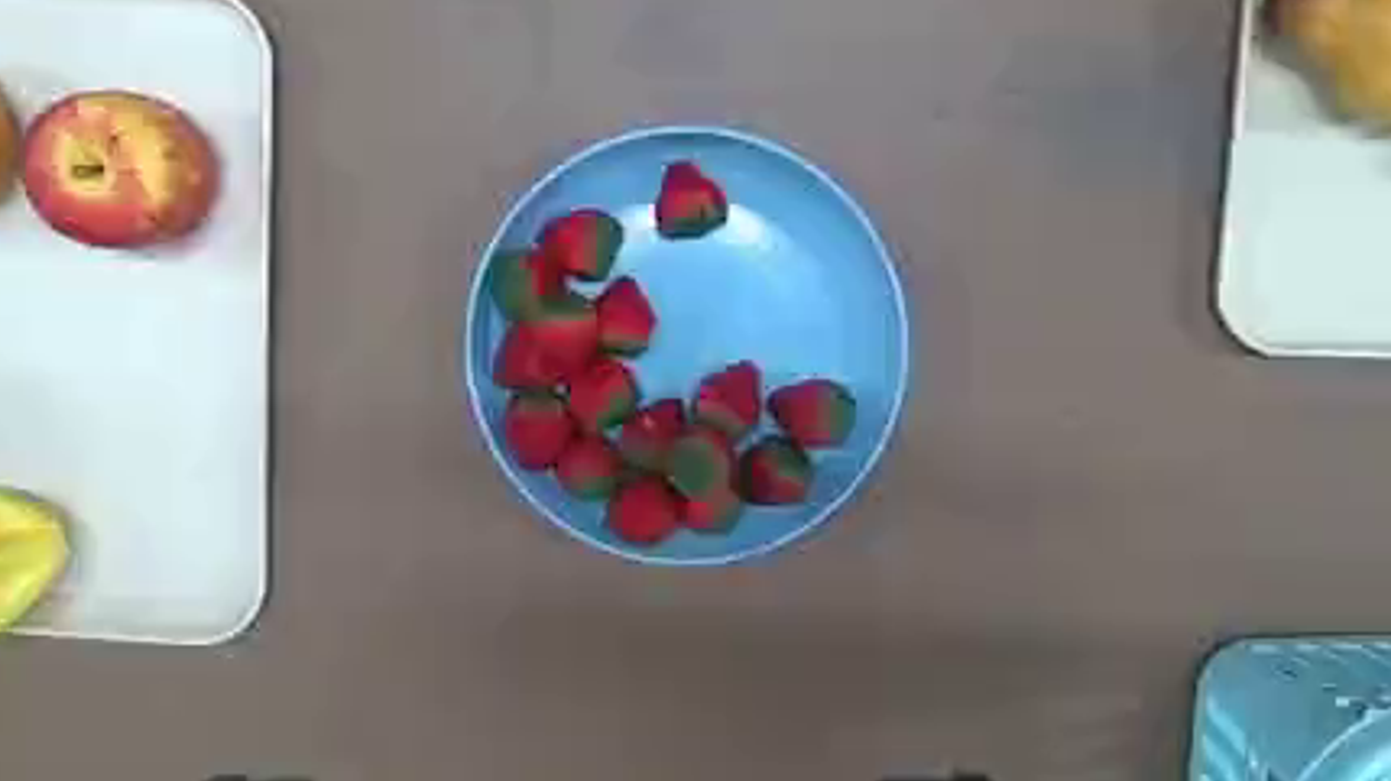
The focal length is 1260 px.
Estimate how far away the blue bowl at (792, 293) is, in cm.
56.6
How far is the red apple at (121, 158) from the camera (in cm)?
52.2
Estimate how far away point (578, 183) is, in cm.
56.1
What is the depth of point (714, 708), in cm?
61.7
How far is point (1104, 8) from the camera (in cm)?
56.0
